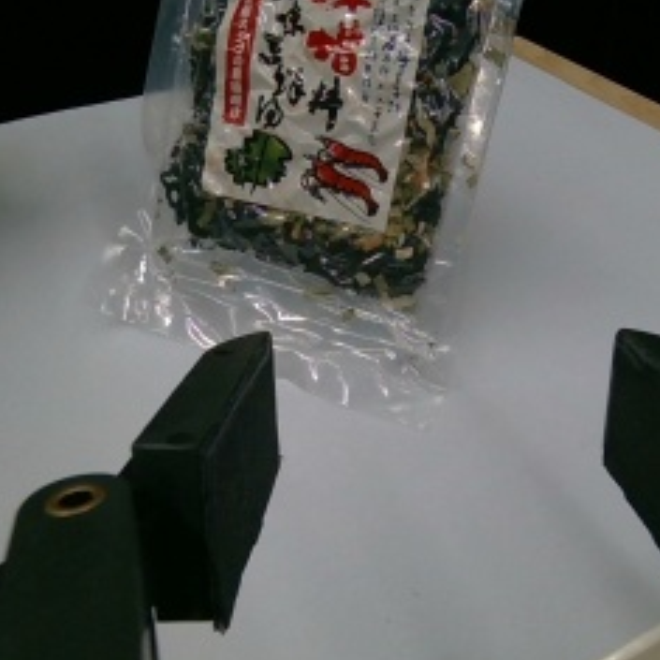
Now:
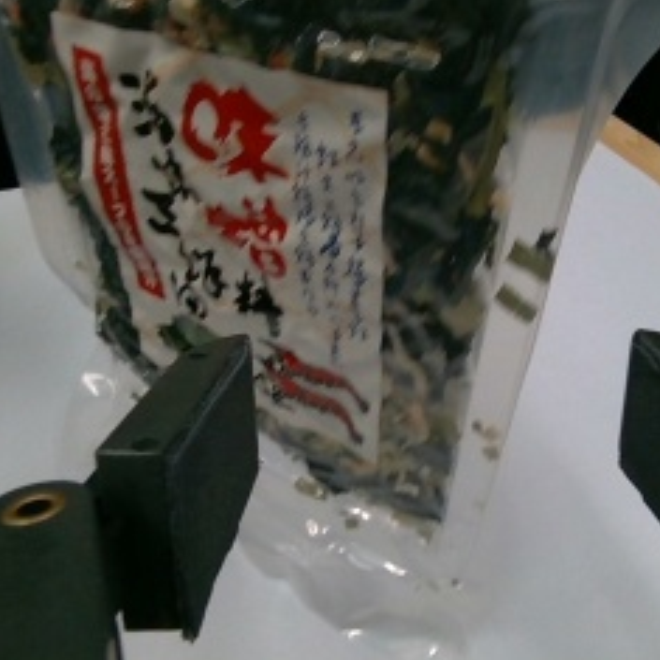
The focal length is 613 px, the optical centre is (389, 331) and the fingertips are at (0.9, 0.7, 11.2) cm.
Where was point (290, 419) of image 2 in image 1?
[321, 211]
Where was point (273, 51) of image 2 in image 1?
out of view
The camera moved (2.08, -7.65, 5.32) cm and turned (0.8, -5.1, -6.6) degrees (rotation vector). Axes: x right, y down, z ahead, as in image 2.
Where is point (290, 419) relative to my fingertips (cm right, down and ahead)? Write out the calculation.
Match in image 1: (321, 211)
Lens distortion: small
Corrected for the turn = (321, 211) rotated by (-0.8, 5.1, 6.6) degrees = (389, 217)
Shift in y = 217 − 419 = -202 px
Pixels from centre = 217 − 331 = -114 px
Depth = (focal length × move down − pixels from centre × move ahead) ÷ shift = (613 × (-7.65) − (-114) × 5.32) ÷ (-202) = (-4689.45 − (-606.48)) ÷ (-202) = -4082.97 ÷ (-202) = 20.2 cm
Right of the camera = (x − centre x) × depth ÷ focal length = (290 − 389) × 20.2 ÷ 613 = -3.3 cm
Down from the camera = (y − centre y) × depth ÷ focal length = (419 − 331) × 20.2 ÷ 613 = 2.9 cm
From the fingertips = (right, down, depth) − fingertips = (-3.3, 2.9, 20.2) − (0.9, 0.7, 11.2) = (-4.2, 2.2, 9.0) cm
Would the fingertips close on that exact spot? no
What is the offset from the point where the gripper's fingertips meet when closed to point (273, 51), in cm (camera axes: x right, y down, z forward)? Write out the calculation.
Match in image 1: out of view, so can't triangulate
Depth ≈ 12.7 cm
Right of the camera = (x − centre x) × depth ÷ focal length = (273 − 389) × 12.7 ÷ 613 = -2.4 cm
Down from the camera = (y − centre y) × depth ÷ focal length = (51 − 331) × 12.7 ÷ 613 = -5.8 cm
From the fingertips = (right, down, depth) − fingertips = (-2.4, -5.8, 12.7) − (0.9, 0.7, 11.2) = (-3.3, -6.5, 1.5) cm
Would the fingertips close on that exact spot? no
